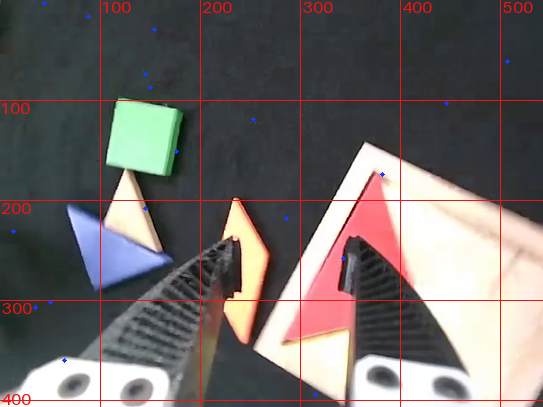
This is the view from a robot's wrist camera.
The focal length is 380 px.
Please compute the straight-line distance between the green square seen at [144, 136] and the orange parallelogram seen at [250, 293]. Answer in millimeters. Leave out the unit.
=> 101
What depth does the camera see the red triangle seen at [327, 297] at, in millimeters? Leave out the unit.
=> 197
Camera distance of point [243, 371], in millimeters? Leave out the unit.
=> 211
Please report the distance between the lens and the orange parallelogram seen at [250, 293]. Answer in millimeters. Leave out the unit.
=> 203
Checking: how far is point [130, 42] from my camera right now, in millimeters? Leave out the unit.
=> 214
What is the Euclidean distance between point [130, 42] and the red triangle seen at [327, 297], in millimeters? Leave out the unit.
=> 174
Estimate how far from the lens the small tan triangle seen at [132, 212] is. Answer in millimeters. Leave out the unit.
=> 214
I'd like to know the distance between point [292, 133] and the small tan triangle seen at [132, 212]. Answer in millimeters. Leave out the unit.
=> 98
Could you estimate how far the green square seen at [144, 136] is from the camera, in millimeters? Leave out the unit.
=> 205
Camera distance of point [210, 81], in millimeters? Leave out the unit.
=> 207
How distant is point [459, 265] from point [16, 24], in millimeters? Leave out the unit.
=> 279
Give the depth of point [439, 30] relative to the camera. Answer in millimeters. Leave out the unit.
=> 186
